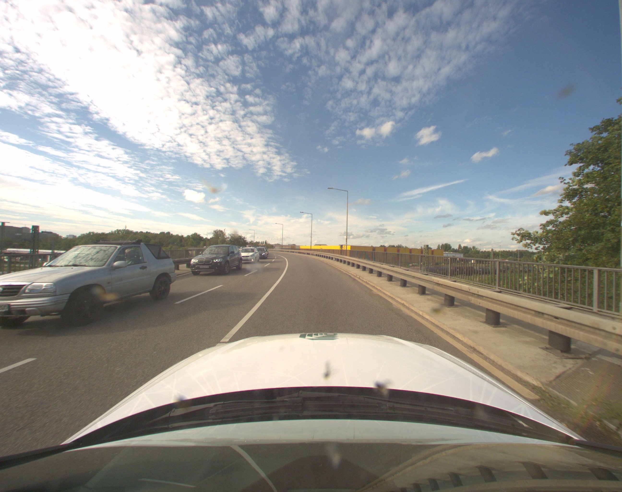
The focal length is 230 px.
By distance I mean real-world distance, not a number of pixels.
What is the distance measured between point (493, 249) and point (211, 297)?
7789cm

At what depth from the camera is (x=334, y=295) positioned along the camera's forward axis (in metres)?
7.20

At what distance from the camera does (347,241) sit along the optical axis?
2976 centimetres

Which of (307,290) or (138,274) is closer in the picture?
(138,274)

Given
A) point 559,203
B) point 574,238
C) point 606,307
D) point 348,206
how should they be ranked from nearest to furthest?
1. point 606,307
2. point 574,238
3. point 559,203
4. point 348,206

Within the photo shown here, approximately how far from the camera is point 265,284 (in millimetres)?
9424

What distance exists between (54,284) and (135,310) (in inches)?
61.8

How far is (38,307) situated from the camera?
4077mm

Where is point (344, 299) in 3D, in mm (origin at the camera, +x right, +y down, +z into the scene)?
(825, 1535, 6549)

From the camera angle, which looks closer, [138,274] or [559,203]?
[138,274]

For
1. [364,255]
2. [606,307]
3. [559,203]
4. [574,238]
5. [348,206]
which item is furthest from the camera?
[348,206]

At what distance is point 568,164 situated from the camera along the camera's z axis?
320 inches

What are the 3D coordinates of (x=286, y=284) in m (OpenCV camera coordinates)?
(-1.17, 1.57, 9.34)

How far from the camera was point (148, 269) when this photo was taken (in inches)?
251

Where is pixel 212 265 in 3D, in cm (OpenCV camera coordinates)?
(-531, 107, 1205)

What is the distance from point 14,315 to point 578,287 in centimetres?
1271

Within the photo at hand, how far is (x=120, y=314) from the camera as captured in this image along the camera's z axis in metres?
5.36

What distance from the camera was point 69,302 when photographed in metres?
4.38

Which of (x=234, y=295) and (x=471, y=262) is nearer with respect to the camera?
(x=234, y=295)

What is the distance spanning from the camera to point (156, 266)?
662 cm

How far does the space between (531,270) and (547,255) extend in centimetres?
606

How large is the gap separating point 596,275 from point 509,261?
6.83 feet

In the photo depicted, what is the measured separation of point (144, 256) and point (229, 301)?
8.74 feet
